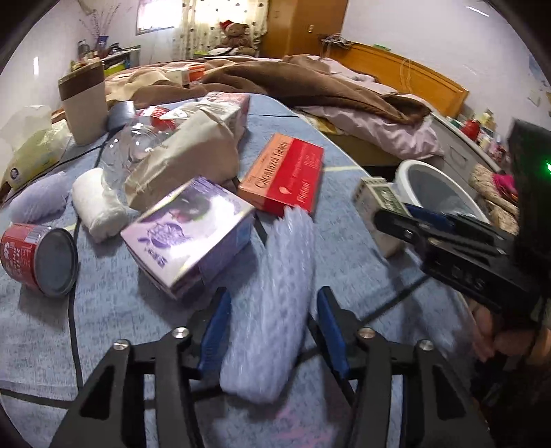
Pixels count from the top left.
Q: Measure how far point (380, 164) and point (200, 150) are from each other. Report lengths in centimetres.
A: Somewhere around 86.9 centimetres.
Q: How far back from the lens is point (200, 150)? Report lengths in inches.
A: 5.4 inches from the camera.
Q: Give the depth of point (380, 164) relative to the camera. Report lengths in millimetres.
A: I'd say 790 millimetres.
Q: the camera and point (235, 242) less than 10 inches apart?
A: yes
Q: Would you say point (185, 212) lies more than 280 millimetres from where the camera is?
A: no
